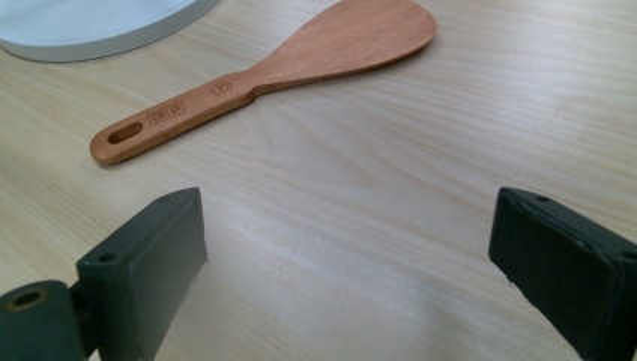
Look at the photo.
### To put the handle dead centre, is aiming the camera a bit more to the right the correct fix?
no

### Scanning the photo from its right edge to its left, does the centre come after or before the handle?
before

